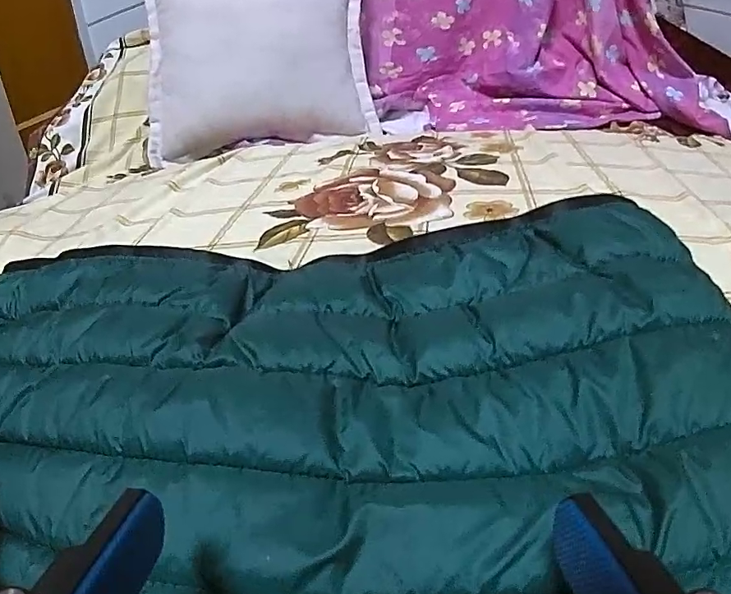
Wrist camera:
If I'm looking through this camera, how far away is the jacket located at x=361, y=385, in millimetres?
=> 182
